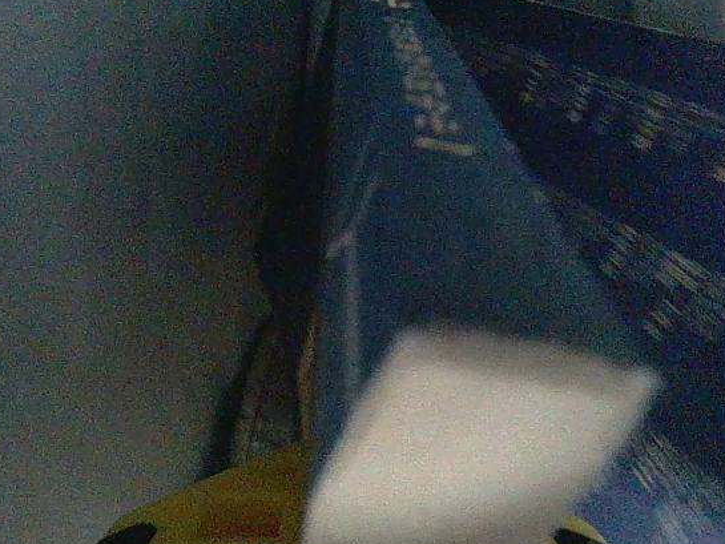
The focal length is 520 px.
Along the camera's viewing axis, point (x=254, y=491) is 7.1cm out.
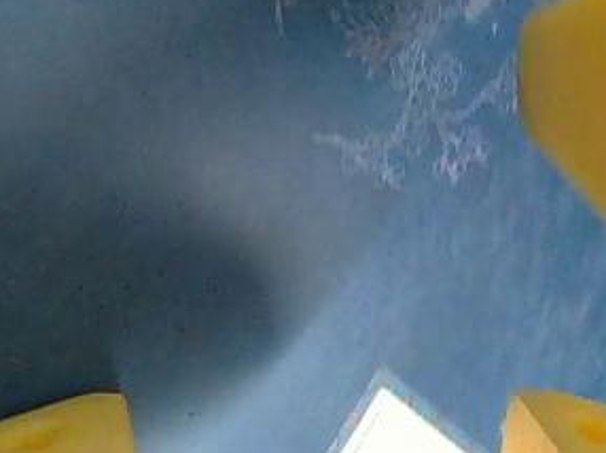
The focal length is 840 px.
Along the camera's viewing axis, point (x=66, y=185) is 9.0cm out.
